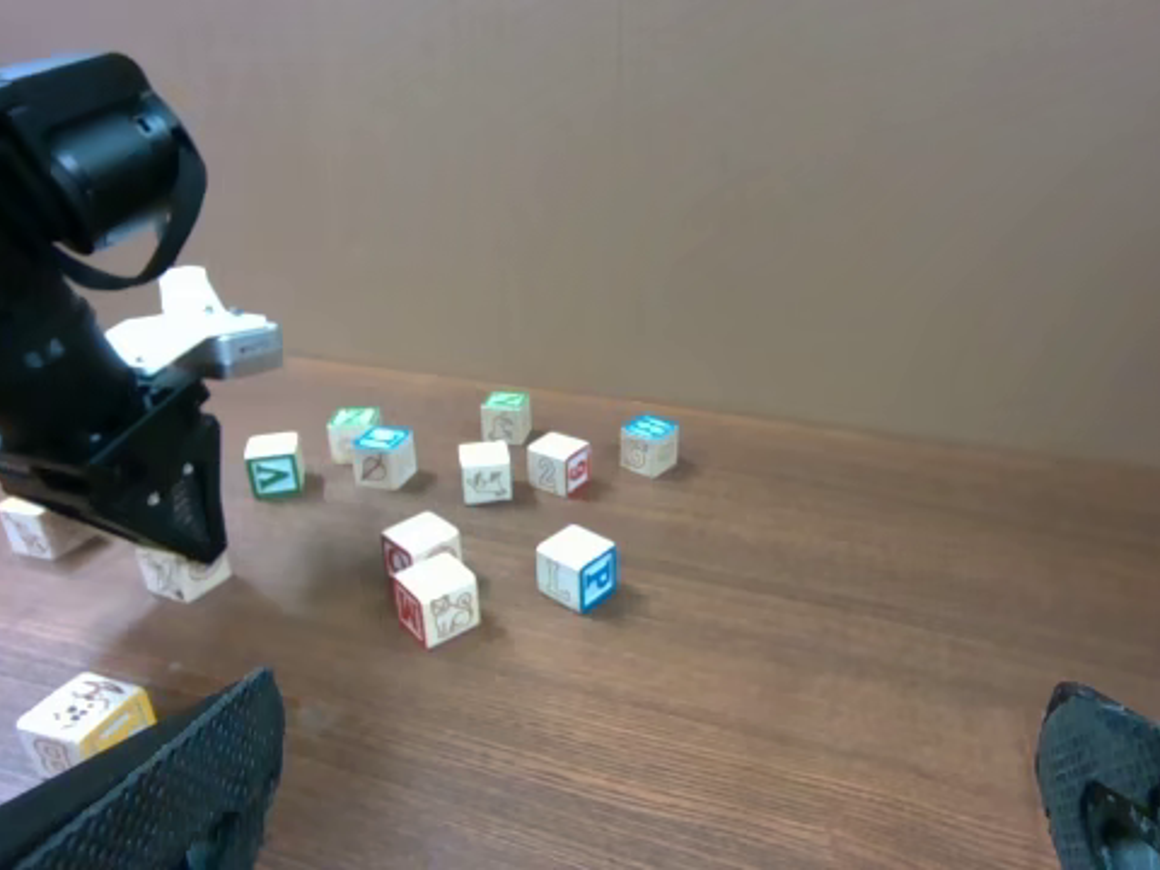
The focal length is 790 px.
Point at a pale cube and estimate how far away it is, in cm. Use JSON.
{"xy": [93, 714], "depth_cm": 29.1}
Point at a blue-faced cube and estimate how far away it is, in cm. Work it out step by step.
Pixel: (576, 554)
Edges: (537, 548), (615, 587)
Size in the image = √((615 − 537)² + (587 − 548)²) = 87 px
Physical size ≈ 4.5 cm
Depth = focal length × physical size / size in the image = 790 × 4.5 / 87 = 40.9 cm
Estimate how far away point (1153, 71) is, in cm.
47.9
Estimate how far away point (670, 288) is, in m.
0.62
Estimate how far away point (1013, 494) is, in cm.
52.9
